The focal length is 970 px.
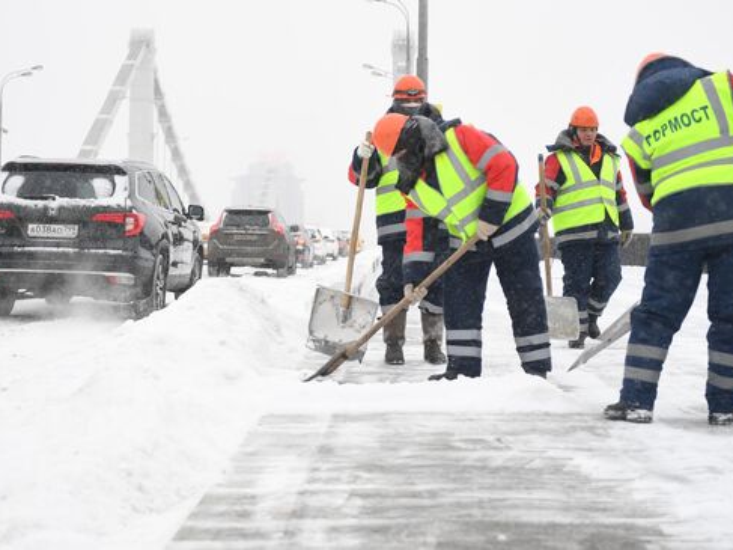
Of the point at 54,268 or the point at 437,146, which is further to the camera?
the point at 54,268

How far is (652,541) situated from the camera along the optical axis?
2.70 meters

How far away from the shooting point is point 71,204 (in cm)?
957

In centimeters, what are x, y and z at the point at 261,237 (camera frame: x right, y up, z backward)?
(-230, 82, -2120)

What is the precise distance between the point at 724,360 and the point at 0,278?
291 inches

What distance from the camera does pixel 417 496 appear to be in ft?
10.3

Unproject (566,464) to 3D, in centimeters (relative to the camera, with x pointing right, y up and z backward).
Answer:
(74, -70, -356)

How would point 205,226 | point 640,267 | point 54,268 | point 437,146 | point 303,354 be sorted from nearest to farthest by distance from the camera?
point 437,146, point 303,354, point 54,268, point 640,267, point 205,226

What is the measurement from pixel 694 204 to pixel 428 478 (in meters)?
1.85

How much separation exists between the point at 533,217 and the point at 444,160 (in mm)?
677

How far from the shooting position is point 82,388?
4.13m

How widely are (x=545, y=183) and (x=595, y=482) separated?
5.17 m

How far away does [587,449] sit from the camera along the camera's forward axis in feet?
12.5

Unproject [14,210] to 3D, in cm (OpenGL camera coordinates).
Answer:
(-348, 64, -964)

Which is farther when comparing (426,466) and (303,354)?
(303,354)

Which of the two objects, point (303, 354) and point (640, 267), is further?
point (640, 267)

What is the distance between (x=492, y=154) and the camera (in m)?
5.29

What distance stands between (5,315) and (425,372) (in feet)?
19.3

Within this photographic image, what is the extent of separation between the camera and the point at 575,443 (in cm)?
391

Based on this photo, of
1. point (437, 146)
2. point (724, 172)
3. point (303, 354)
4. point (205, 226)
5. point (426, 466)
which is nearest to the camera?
point (426, 466)

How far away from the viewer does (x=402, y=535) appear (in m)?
2.76

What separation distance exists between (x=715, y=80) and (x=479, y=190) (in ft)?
5.05

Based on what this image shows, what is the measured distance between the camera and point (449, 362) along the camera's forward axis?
5.65m
